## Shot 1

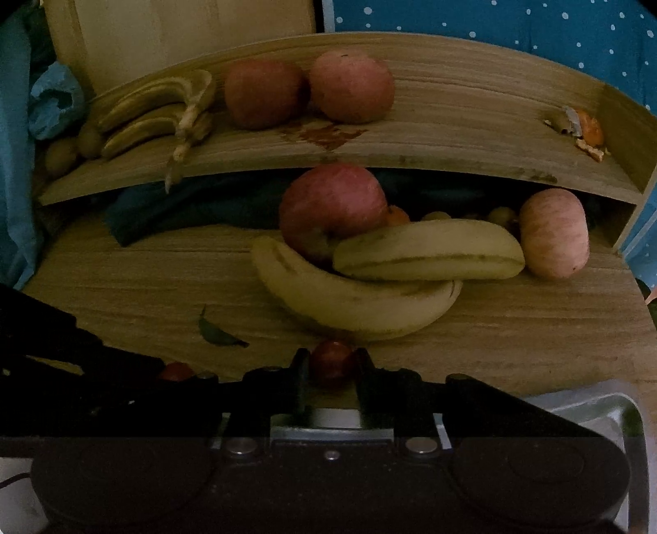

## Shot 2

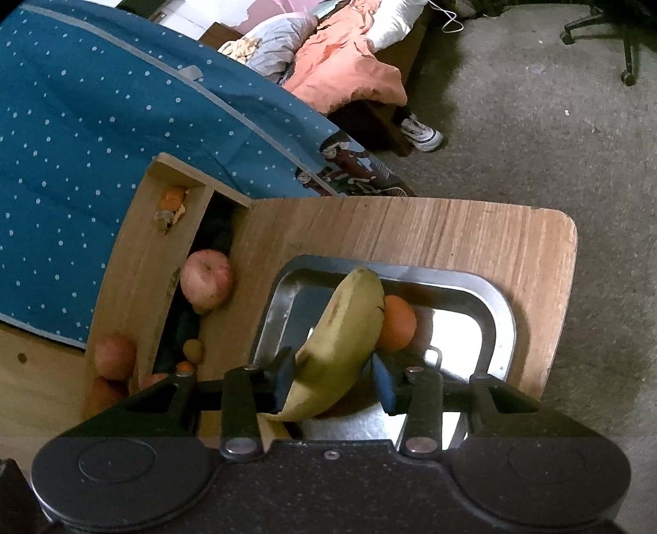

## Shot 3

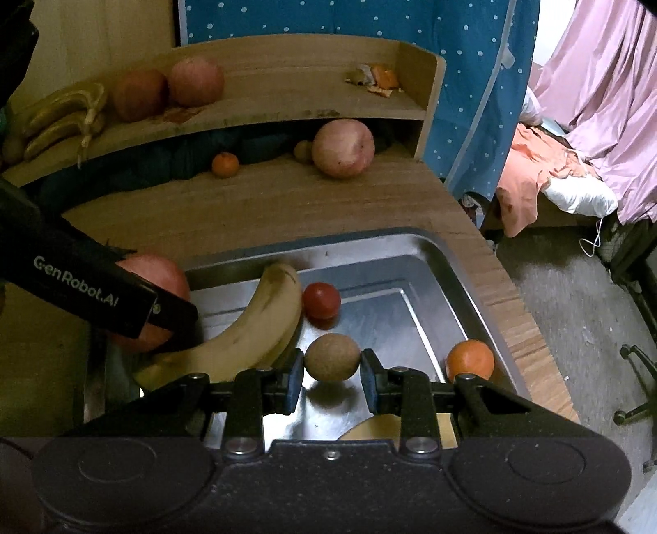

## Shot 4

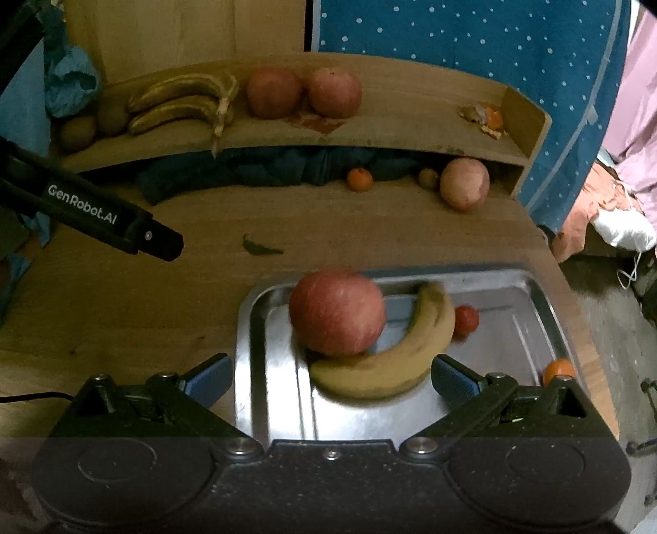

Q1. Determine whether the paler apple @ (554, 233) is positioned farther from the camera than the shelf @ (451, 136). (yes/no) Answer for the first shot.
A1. no

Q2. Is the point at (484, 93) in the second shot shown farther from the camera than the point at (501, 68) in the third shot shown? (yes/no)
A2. yes

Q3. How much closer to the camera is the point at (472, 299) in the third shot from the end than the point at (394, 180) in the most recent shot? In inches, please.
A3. 8 inches

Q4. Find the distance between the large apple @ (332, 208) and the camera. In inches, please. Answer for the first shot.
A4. 7 inches

